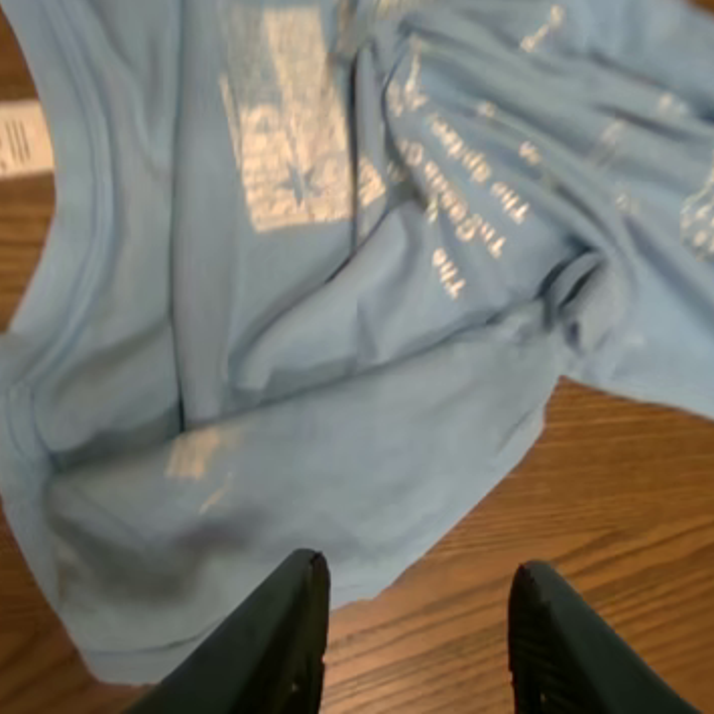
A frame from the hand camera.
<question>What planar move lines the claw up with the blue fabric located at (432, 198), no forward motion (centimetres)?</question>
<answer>0.4 cm right, then 0.5 cm up.</answer>
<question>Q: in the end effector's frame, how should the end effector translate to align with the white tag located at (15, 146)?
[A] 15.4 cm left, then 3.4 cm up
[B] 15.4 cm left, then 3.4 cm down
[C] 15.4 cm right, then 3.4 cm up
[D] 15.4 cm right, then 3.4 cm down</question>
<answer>[A] 15.4 cm left, then 3.4 cm up</answer>
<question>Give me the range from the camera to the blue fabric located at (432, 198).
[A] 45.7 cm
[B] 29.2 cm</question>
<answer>[B] 29.2 cm</answer>
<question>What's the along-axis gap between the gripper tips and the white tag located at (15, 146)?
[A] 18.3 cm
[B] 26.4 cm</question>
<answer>[A] 18.3 cm</answer>
